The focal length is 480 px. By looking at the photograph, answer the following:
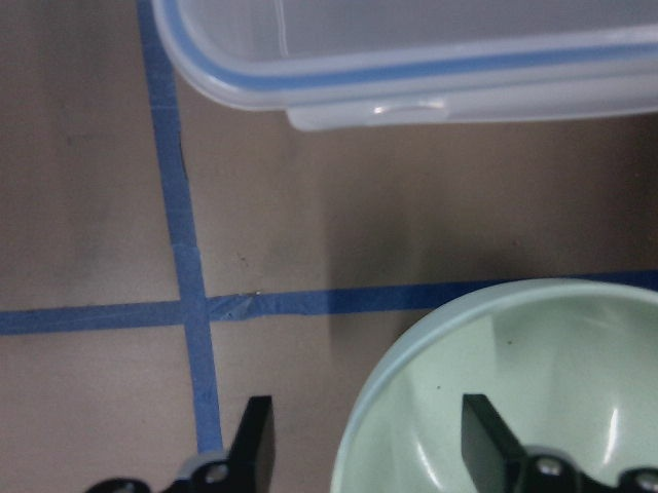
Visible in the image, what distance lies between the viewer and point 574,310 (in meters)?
0.168

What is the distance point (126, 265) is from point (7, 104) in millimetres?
71

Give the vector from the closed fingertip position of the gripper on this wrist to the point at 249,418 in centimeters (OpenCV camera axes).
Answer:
(-3.6, -0.9, -2.3)

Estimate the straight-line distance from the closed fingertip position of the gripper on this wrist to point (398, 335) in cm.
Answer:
3.9

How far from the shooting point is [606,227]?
17.7 centimetres

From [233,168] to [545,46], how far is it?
11.4 centimetres

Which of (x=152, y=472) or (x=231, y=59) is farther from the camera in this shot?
(x=152, y=472)

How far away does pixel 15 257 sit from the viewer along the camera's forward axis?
0.601 ft

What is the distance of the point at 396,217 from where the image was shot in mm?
178

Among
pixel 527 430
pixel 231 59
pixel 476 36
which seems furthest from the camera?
pixel 527 430

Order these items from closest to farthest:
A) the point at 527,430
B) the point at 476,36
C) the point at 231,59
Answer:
1. the point at 231,59
2. the point at 476,36
3. the point at 527,430

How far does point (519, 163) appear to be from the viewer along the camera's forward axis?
0.567ft

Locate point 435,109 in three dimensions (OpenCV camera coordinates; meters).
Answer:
(0.022, -0.030, 0.102)

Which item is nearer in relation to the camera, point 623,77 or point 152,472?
point 623,77

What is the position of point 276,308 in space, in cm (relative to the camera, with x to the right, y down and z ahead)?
(-2.1, 2.4, 18.6)

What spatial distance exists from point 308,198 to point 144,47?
0.078m

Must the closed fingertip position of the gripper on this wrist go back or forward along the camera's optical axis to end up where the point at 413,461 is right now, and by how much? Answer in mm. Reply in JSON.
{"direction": "forward", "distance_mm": 26}

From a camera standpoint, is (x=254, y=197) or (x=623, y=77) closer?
(x=623, y=77)

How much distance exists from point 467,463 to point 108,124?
0.555 feet

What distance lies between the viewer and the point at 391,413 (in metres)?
0.179

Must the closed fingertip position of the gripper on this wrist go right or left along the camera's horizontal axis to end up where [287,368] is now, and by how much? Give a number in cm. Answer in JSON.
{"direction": "left", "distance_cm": 2.9}

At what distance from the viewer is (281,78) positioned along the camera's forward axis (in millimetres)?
93

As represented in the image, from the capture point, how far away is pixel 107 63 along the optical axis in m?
0.168

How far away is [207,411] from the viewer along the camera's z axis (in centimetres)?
19.6

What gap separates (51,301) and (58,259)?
18mm

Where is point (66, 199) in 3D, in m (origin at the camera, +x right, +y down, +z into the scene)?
(-0.099, -0.018, 0.178)

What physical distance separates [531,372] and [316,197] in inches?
4.17
